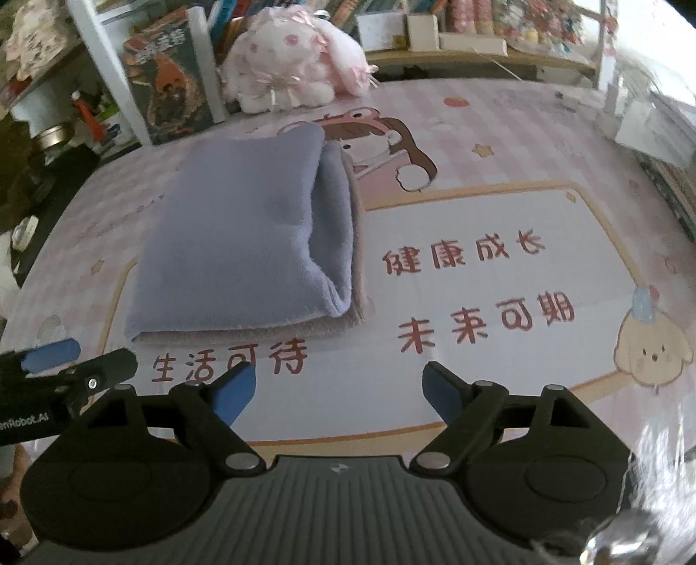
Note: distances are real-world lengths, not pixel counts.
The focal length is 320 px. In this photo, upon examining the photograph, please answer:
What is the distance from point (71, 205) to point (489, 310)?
73.3cm

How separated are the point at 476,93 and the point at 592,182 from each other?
240mm

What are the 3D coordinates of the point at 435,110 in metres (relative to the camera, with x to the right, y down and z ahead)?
(0.133, -0.241, 0.376)

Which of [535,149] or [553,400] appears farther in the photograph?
[535,149]

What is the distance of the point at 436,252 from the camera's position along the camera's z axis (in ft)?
0.801

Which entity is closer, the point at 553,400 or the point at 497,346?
the point at 553,400

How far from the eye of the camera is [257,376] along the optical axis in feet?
0.701

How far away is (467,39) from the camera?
0.407m

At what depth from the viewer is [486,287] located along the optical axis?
218 millimetres

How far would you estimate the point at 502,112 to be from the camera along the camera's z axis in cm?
35.4

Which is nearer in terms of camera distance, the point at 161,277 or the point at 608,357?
the point at 608,357

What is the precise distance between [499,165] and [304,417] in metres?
0.299

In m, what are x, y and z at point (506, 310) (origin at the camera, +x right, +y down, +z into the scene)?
(0.118, 0.014, 0.204)

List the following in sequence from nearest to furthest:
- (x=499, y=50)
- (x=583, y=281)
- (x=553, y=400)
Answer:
(x=553, y=400) → (x=583, y=281) → (x=499, y=50)

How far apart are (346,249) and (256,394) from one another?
113mm

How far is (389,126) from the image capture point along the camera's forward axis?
36.7cm

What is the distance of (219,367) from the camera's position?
220 millimetres

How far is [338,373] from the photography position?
20.5 centimetres

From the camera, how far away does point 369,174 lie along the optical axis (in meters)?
0.316

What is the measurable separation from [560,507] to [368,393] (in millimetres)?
161

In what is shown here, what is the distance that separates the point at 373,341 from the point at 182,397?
0.149 m

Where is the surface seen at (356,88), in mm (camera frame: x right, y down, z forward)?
(29, -295, 411)

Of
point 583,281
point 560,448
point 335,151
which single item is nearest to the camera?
point 560,448
